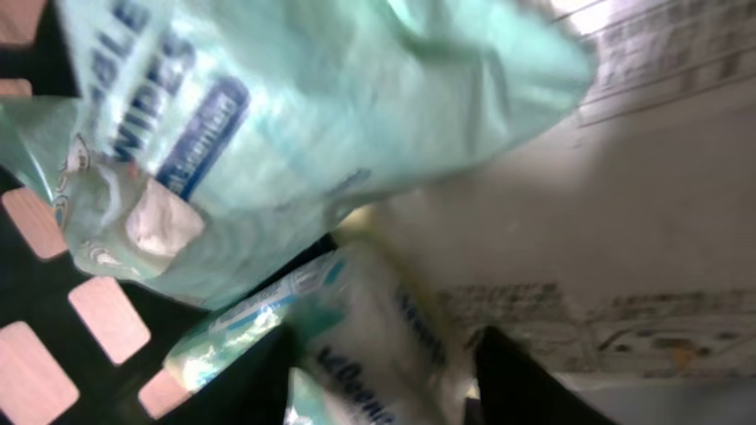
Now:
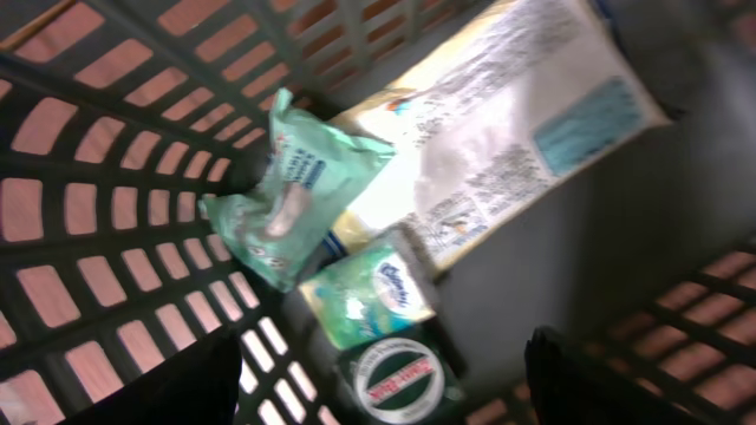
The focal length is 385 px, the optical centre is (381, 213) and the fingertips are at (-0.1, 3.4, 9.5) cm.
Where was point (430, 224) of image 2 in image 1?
[590, 322]
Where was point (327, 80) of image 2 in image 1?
out of view
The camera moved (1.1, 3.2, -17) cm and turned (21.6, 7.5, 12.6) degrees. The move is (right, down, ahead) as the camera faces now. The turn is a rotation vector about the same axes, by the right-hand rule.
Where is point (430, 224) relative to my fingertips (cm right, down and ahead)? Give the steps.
In image 1: (590, 322)
Lens distortion: small
Without the rotation = (590, 322) rotated by (-21.6, -7.5, -12.6) degrees = (595, 438)
Parallax in y = 438 - 224 = 214 px
Pixels from centre = 438 - 213 = 225 px
Depth = (focal length * move down - pixels from centre * move ahead) / parallax = (385 * 3.2 - 225 * (-17)) / 214 = (1232 - (-3825)) / 214 = 5057 / 214 = 23.6 cm
Right of the camera = (x - centre x) * depth / focal length = (430 - 381) * 23.6 / 385 = 3.0 cm
Down from the camera = (y - centre y) * depth / focal length = (224 - 213) * 23.6 / 385 = 0.7 cm
Offset = (right, down, depth) - fingertips = (3.0, 0.7, 23.6) - (-0.1, 3.4, 9.5) = (3.1, -2.7, 14.1) cm
Would closing now pinch that exact spot? no
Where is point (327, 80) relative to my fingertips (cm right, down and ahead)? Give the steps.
In image 1: out of view, so can't triangulate
Depth ~ 23.8 cm
Right of the camera = (x - centre x) * depth / focal length = (327 - 381) * 23.8 / 385 = -3.3 cm
Down from the camera = (y - centre y) * depth / focal length = (80 - 213) * 23.8 / 385 = -8.2 cm
Offset = (right, down, depth) - fingertips = (-3.3, -8.2, 23.8) - (-0.1, 3.4, 9.5) = (-3.2, -11.6, 14.3) cm
Would closing now pinch that exact spot? no
